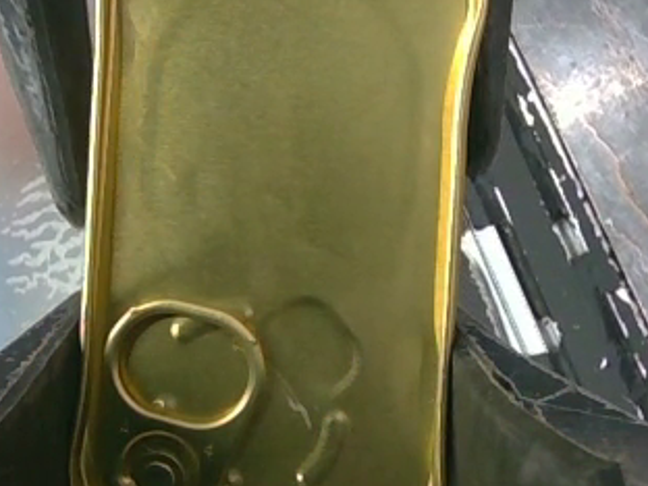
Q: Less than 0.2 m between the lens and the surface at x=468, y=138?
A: Yes.
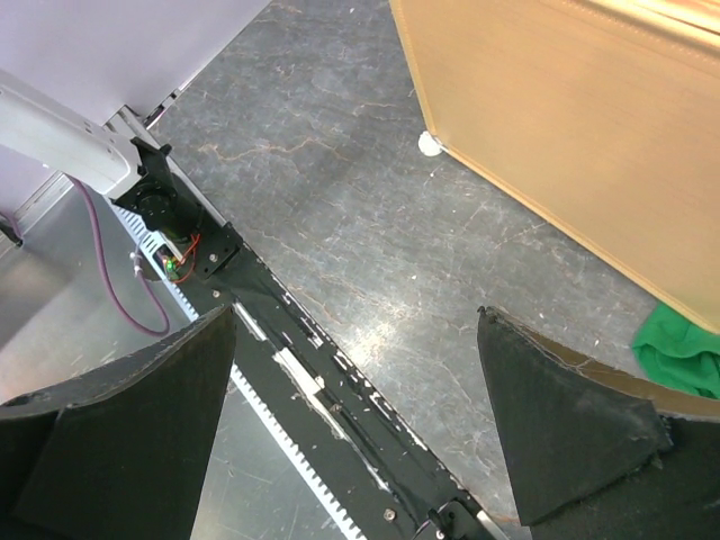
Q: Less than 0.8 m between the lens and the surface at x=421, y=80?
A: Yes.
